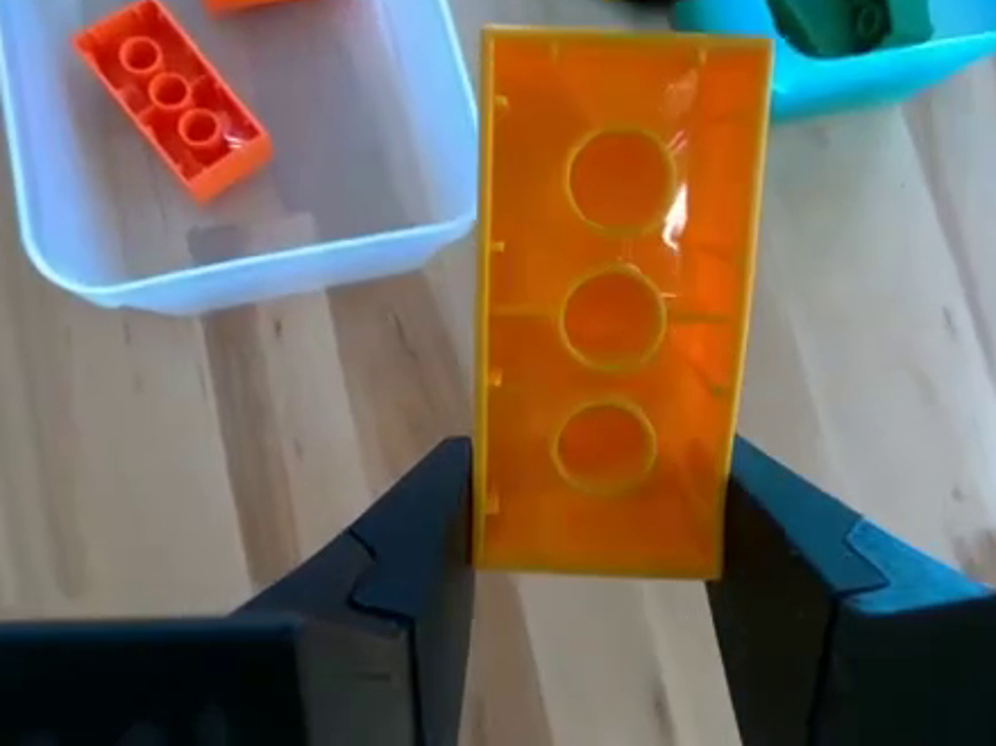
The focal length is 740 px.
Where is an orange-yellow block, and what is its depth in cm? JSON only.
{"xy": [622, 125], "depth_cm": 9.5}
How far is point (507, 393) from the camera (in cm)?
10.0
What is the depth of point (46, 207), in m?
0.20
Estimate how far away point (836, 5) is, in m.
0.32
